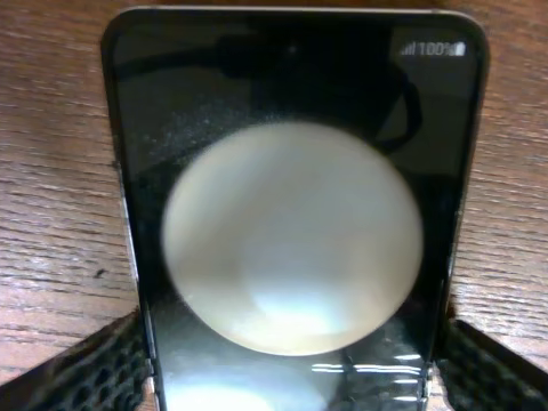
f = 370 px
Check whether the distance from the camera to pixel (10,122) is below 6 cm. No.
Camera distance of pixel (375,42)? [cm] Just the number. 7.0
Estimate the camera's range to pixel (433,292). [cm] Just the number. 8.7
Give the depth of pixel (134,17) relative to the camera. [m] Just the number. 0.073
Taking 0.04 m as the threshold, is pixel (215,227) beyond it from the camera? Yes.
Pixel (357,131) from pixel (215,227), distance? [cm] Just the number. 3.8
